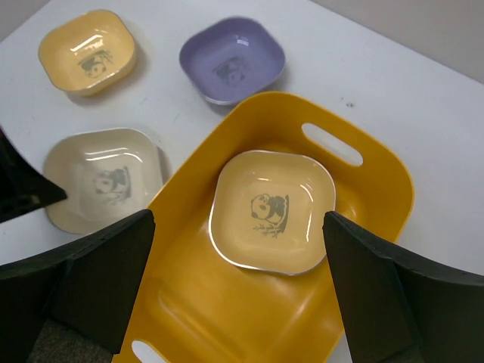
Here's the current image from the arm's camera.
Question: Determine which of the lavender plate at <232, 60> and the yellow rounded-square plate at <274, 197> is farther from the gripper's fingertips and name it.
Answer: the lavender plate

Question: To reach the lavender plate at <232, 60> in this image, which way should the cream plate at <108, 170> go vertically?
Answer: up

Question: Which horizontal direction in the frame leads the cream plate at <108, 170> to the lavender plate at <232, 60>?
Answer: right

